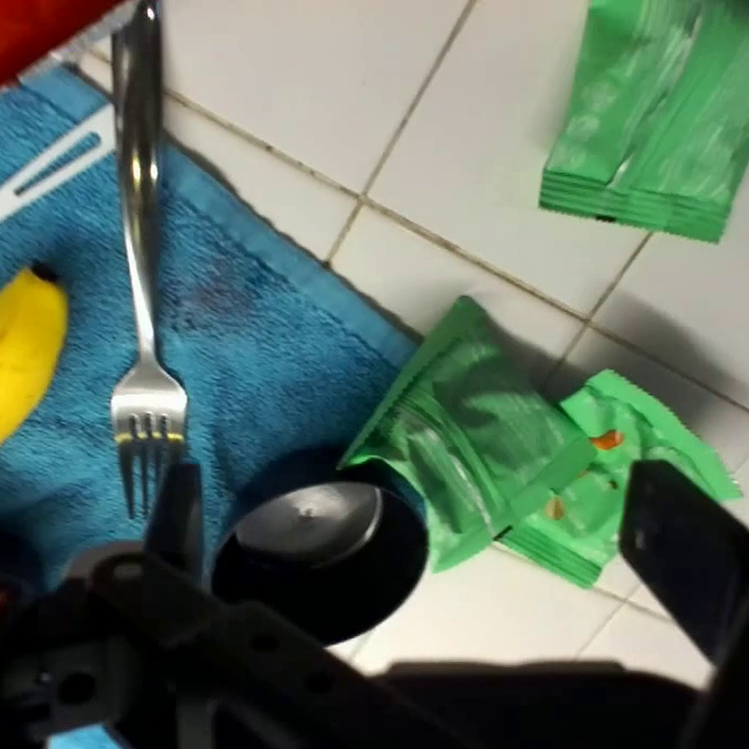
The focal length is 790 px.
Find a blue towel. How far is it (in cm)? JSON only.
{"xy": [284, 353], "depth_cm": 31.3}
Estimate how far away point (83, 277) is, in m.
0.293
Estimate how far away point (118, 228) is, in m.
0.287
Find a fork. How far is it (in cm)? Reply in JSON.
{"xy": [149, 393], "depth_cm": 31.3}
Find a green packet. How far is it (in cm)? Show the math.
Pixel: (464, 431)
Endpoints: (400, 374), (525, 513)
Apparent size = √((525 - 400)² + (513 - 374)²) = 187 px
True size ≈ 7.1 cm
Depth = focal length · true size / apparent size = 790 · 7.1 / 187 = 30.0 cm
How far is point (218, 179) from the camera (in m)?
0.285
